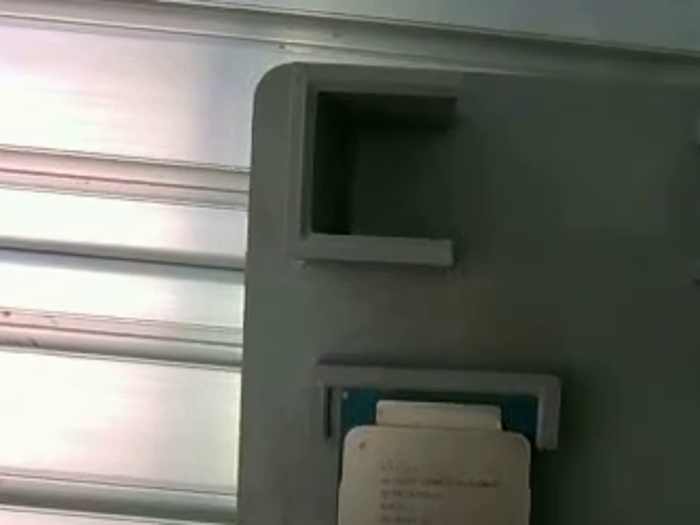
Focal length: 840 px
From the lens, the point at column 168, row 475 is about 212 millimeters away.
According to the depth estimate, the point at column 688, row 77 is 205 millimeters from the camera.
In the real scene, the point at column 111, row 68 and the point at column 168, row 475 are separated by 101 millimeters, point to point.
